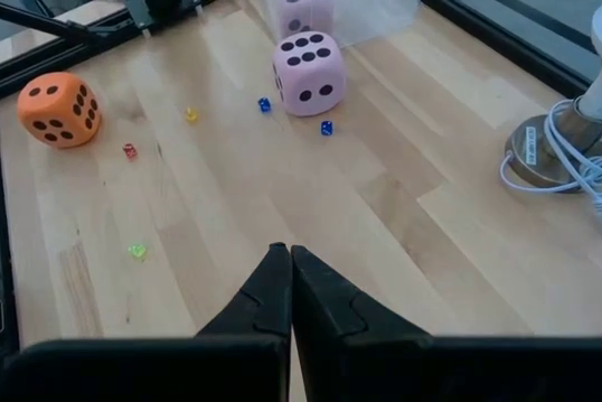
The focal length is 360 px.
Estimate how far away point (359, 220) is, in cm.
41.0
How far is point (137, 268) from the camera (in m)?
0.428
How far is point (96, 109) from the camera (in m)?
0.557
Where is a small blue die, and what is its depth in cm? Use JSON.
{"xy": [328, 127], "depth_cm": 47.2}
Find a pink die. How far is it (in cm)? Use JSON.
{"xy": [308, 62], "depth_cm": 44.0}
